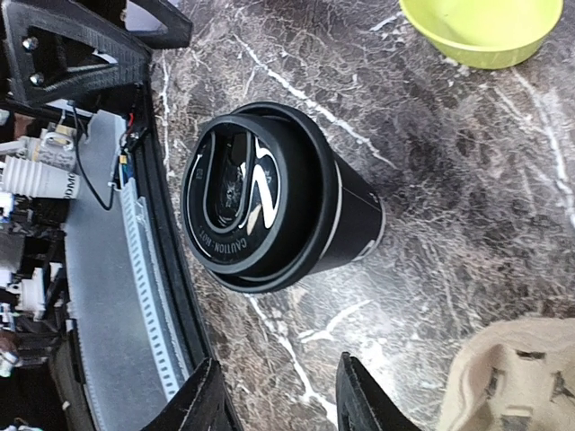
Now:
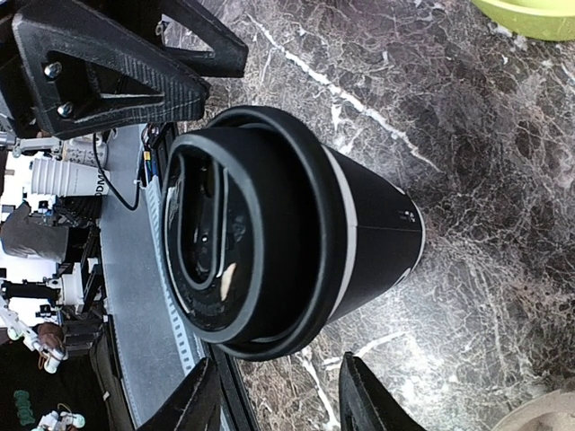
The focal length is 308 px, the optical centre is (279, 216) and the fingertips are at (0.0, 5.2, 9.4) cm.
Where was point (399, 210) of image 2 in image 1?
[367, 190]
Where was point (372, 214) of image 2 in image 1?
[351, 184]
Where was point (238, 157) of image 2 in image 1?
[269, 130]
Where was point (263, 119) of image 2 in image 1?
[280, 112]
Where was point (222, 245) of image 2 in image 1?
[250, 192]
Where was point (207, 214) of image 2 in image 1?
[230, 176]
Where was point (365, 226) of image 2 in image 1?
[347, 189]
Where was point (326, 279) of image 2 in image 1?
[324, 220]
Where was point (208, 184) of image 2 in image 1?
[233, 155]
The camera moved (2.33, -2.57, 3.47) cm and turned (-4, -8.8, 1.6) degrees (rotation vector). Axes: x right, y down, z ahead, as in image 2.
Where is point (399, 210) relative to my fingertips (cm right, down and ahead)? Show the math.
In image 1: (367, 190)
Lens distortion: small
Without the rotation = (367, 190) rotated by (4, 8.8, -1.6) degrees = (421, 163)
Parallax in y = 163 - 210 = -47 px
Pixels from centre = 163 - 216 = -53 px
Depth = (focal length · move down - pixels from centre · move ahead) / parallax = (308 · (-2.57) - (-53) · 3.47) / (-47) = (-791.56 - (-183.91)) / (-47) = -607.65 / (-47) = 12.9 cm
Right of the camera ≈ 5.3 cm
Down from the camera ≈ -0.2 cm
From the fingertips = (right, down, depth) - fingertips = (5.3, -0.2, 12.9) - (0.0, 5.2, 9.4) = (5.3, -5.4, 3.5) cm
Between the fingers? no
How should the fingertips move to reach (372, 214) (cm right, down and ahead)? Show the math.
In image 1: (351, 184)
Lens distortion: small
Without the rotation = (351, 184) rotated by (4, 8.8, -1.6) degrees = (403, 157)
Parallax in y = 157 - 214 = -57 px
Pixels from centre = 157 - 216 = -59 px
Depth = (focal length · move down - pixels from centre · move ahead) / parallax = (308 · (-2.57) - (-59) · 3.47) / (-57) = (-791.56 - (-204.73)) / (-57) = -586.83 / (-57) = 10.3 cm
Right of the camera = (x - centre x) · depth / focal length = (372 - 279) · 10.3 / 308 = 3.1 cm
Down from the camera = (y - centre y) · depth / focal length = (214 - 216) · 10.3 / 308 = -0.1 cm
From the fingertips = (right, down, depth) - fingertips = (3.1, -0.1, 10.3) - (0.0, 5.2, 9.4) = (3.1, -5.3, 0.9) cm
Between the fingers? no
